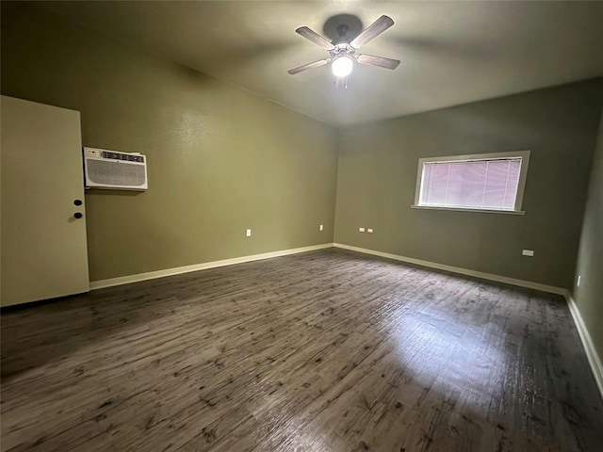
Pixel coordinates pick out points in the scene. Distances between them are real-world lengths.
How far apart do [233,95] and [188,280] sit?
115 inches

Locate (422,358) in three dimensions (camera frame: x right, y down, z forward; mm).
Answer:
(941, 1028, 1891)

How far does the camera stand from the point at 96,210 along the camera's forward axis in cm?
286

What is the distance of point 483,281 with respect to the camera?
3.91 metres

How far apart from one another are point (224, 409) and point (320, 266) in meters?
3.12

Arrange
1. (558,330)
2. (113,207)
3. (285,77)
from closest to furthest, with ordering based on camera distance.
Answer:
(558,330), (113,207), (285,77)

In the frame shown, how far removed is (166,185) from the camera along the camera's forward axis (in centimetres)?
336

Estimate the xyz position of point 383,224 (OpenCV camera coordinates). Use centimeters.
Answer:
(178, -3, 525)

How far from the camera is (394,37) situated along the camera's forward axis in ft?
8.18

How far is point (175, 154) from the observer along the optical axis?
341 centimetres

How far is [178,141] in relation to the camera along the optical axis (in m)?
3.42

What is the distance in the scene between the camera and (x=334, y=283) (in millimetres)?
3457

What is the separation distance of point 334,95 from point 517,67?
232cm

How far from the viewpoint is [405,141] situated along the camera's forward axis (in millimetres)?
4852

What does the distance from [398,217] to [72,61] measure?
17.4 feet

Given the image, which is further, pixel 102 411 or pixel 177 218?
pixel 177 218

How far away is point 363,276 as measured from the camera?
3.85 m

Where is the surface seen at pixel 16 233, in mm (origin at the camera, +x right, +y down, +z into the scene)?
(-2740, 68, 2340)

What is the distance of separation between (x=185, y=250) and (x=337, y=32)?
132 inches

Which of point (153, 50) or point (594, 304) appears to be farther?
point (153, 50)

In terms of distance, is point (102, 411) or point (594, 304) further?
point (594, 304)

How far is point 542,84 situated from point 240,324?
4.88 metres

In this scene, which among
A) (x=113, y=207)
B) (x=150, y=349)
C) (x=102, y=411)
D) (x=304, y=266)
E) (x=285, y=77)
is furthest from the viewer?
(x=304, y=266)
